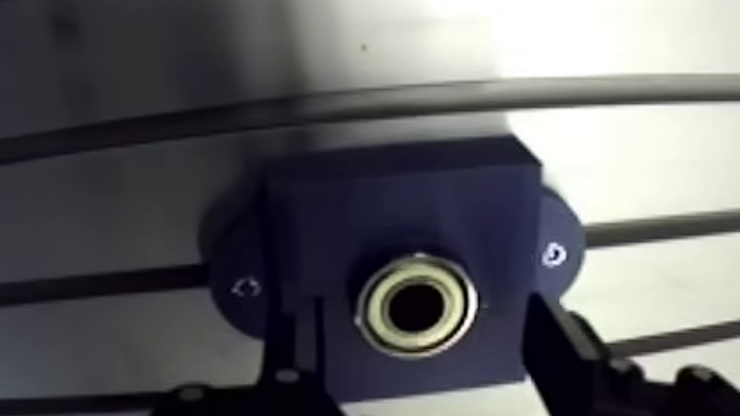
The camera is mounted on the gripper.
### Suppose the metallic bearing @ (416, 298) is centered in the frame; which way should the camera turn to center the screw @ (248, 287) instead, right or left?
Left.

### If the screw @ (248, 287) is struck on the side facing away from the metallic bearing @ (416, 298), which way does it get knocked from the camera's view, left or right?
Right.

